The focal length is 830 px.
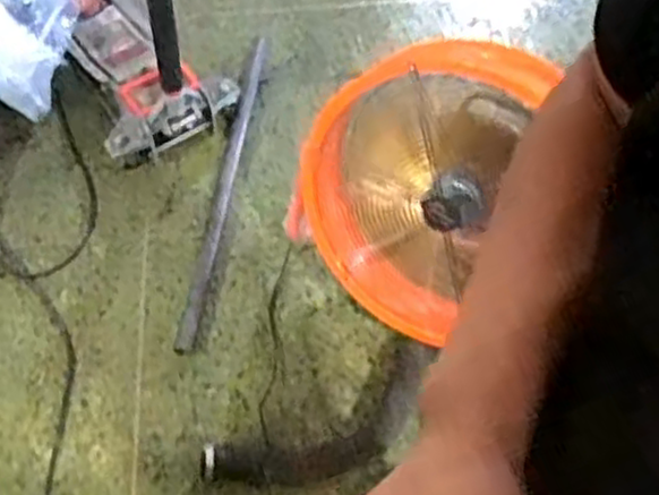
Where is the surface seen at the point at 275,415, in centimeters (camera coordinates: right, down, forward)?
(-10.0, 30.4, 152.6)

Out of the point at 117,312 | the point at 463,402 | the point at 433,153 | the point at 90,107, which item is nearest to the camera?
the point at 463,402

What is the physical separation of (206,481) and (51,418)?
32.4 cm

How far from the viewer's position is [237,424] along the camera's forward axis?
151.6 centimetres

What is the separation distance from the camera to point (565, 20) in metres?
2.121

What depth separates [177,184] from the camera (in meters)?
1.795

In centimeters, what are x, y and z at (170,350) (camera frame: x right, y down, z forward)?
(-30.5, 19.7, 157.3)

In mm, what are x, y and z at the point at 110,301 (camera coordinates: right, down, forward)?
(-442, 110, 1639)

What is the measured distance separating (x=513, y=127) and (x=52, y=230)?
95.4 centimetres

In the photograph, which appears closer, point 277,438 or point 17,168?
point 277,438

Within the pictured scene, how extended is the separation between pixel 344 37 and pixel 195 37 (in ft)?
1.235

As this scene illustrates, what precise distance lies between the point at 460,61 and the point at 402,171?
21.2 cm

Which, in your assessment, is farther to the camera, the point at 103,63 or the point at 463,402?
the point at 103,63

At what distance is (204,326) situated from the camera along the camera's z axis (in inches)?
63.62

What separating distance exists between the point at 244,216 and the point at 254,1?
0.630 meters

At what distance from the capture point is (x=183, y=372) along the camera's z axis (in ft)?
5.113

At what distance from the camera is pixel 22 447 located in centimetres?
148.9

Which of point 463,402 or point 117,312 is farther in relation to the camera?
point 117,312

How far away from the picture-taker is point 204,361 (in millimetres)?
1576

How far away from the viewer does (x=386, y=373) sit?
1.531 meters

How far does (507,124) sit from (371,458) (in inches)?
24.24

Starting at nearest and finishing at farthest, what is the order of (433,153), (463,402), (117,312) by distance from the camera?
(463,402) → (433,153) → (117,312)

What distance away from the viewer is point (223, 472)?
147.2 centimetres
